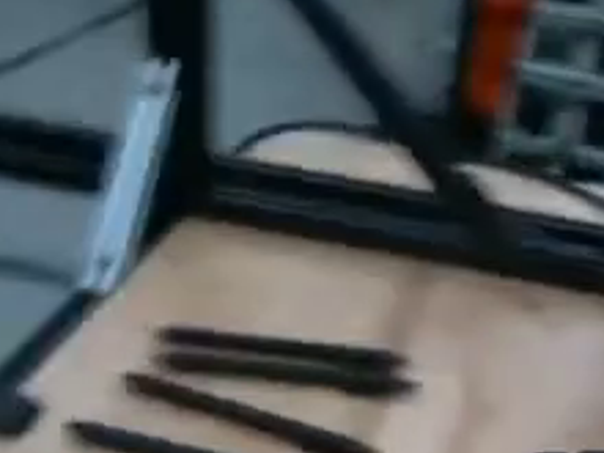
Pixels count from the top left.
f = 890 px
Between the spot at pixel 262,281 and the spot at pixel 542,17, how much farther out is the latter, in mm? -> 1328 millimeters
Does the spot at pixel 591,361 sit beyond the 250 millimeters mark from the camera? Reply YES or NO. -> YES
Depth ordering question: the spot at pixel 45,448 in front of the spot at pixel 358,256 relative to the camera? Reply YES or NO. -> YES
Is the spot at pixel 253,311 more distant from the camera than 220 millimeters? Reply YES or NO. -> YES
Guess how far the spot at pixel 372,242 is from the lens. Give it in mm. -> 604 millimeters
